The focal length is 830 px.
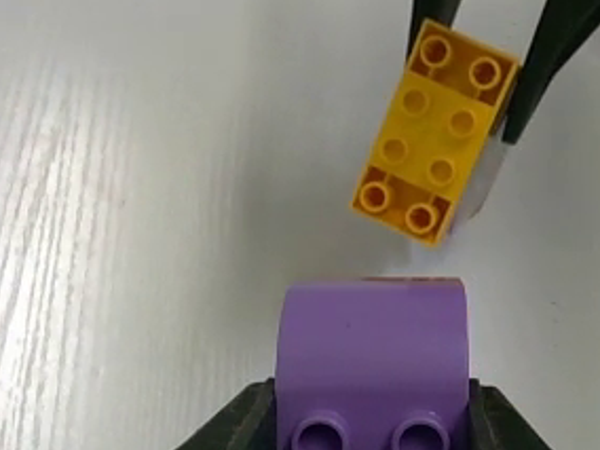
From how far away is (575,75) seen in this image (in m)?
0.474

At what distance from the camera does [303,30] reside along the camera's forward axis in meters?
0.425

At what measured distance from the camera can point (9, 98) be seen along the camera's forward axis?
0.367 m

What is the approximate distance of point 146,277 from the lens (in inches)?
14.03

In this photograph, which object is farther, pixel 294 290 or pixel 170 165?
pixel 170 165

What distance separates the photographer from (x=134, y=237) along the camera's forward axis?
14.22 inches

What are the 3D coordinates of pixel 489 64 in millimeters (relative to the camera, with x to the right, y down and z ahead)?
(57, -49, 251)

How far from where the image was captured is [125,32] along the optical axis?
0.395 meters

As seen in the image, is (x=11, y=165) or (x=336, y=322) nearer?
(x=336, y=322)

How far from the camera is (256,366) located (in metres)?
0.356

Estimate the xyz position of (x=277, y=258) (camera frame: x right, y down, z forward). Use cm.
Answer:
(-0.9, 1.6, 37.6)

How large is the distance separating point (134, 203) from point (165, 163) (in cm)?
2.4

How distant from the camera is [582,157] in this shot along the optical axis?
17.86 inches

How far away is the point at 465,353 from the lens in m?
0.134

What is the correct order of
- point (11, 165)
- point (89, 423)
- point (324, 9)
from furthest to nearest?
point (324, 9)
point (11, 165)
point (89, 423)

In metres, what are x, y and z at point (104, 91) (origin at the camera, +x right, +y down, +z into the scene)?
(-0.084, -0.057, 0.381)

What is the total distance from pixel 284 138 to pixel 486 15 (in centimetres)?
15.2

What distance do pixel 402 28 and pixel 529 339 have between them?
177 mm

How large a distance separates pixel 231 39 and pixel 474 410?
31.3 cm

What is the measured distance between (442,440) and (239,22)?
1.047ft

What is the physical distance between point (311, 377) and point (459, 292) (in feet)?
0.101

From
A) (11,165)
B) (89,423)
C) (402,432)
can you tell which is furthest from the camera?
(11,165)

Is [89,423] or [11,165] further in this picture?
[11,165]
